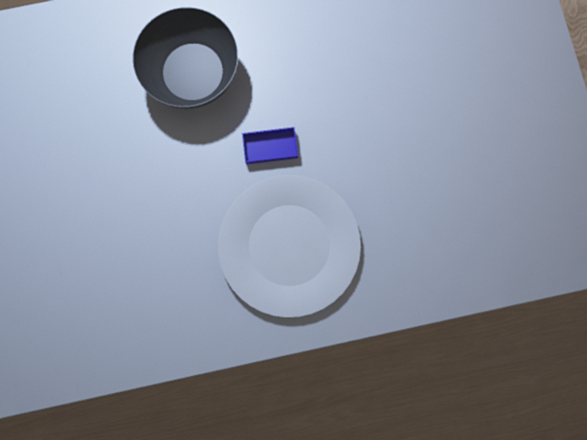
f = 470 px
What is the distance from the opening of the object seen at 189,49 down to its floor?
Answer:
6.2cm.
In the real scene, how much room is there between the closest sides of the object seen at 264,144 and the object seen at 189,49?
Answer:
7.4cm.
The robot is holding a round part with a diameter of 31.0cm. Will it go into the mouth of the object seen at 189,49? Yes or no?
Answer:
No.
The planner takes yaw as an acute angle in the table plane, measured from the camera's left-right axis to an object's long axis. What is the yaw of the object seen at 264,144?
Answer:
7°.
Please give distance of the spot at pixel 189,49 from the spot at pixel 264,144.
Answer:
23.8cm.
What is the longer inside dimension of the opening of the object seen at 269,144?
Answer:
9.5cm.
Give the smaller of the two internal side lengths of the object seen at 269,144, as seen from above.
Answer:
5.2cm.
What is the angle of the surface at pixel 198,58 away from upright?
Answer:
90°.
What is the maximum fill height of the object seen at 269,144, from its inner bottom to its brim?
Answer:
1.8cm.
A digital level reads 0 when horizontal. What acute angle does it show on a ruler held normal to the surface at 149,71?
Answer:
36°.
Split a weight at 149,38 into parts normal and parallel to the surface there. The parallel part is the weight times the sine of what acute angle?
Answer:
67°.
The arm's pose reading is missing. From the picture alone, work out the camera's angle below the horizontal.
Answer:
83°.
